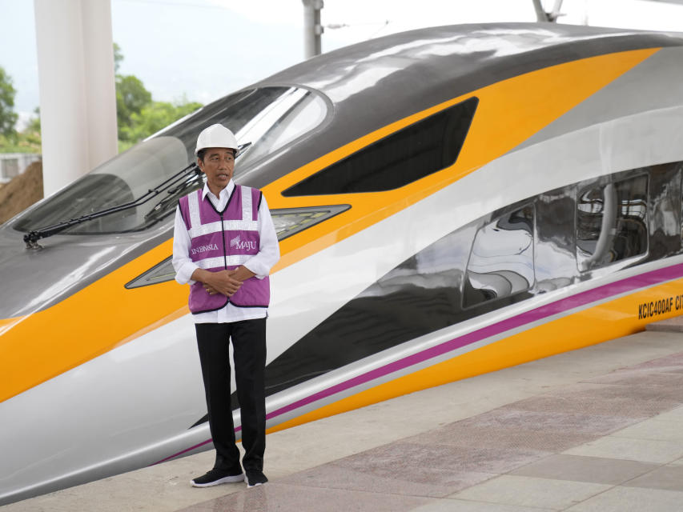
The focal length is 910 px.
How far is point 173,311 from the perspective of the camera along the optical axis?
13.6ft

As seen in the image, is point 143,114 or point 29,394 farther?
point 143,114

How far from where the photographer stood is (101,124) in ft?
30.0

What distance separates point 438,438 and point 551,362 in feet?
6.38

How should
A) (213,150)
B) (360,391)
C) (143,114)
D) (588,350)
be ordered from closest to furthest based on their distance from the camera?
(213,150)
(360,391)
(588,350)
(143,114)

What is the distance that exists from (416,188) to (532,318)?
4.10 feet

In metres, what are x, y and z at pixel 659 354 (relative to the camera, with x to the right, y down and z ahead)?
(2.04, 0.63, 5.89)

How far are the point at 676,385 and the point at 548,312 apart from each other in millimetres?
1128

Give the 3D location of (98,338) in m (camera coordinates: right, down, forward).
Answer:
(-1.06, 0.36, 3.98)

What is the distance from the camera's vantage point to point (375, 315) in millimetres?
4816

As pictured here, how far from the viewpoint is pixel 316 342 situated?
4.58 metres

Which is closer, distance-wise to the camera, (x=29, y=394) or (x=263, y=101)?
(x=29, y=394)

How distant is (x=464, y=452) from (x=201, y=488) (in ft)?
3.50

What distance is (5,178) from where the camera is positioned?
44705 millimetres

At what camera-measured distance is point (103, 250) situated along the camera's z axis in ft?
14.1

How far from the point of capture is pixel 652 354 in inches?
232

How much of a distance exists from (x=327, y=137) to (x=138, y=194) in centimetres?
106

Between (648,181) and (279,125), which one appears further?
(648,181)

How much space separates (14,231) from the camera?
16.2ft

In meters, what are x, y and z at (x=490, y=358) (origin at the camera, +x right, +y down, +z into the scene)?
(0.89, 0.61, 5.45)

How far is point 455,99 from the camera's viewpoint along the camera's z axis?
532cm

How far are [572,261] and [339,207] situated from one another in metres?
1.95

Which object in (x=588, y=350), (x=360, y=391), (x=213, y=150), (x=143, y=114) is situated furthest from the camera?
(x=143, y=114)
